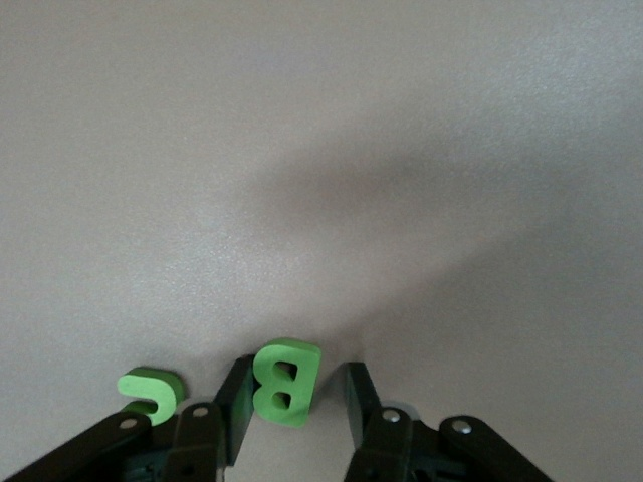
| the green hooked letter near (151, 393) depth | 15.0 cm. |
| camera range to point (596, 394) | 15.0 cm. |
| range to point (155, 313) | 15.5 cm. |
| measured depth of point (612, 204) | 14.6 cm. |
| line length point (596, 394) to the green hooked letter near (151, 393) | 17.2 cm. |
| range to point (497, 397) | 15.1 cm. |
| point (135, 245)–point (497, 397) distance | 15.5 cm. |
